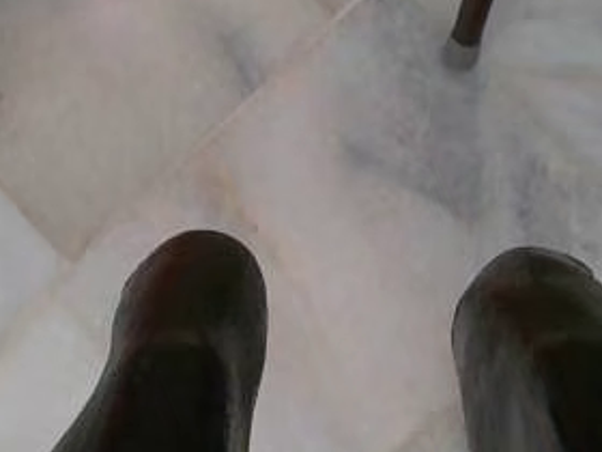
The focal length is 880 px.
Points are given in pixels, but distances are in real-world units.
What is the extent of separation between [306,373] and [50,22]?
1.141 ft

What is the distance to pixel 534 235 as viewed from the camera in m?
0.64

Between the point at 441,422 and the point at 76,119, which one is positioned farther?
the point at 76,119

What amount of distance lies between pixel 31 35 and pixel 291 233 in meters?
0.27

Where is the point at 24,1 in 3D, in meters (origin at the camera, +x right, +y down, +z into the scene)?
(-0.224, -0.182, 0.709)

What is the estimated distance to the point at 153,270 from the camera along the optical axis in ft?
0.31

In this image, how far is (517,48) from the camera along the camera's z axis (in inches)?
25.82

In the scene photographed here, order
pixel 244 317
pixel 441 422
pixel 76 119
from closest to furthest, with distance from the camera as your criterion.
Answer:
pixel 244 317 → pixel 441 422 → pixel 76 119

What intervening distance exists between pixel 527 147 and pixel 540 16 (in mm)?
101

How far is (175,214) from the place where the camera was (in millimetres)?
671

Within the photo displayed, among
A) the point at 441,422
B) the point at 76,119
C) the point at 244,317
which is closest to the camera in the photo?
the point at 244,317

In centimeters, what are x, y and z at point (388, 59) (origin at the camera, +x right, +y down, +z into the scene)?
(6.7, -12.6, 66.7)

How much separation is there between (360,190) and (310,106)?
0.08m

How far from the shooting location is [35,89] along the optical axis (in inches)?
27.50

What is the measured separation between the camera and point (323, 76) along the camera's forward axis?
0.67 metres

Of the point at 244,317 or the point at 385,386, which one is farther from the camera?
the point at 385,386

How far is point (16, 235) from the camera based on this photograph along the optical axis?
685 millimetres

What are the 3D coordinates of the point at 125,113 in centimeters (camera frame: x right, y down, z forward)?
(-13.8, -8.8, 68.6)

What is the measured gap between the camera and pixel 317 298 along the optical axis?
25.56 inches

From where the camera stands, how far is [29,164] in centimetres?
69.1

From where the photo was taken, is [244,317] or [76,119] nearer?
[244,317]

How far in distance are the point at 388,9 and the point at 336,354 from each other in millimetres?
265

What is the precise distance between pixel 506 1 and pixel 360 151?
0.16 metres
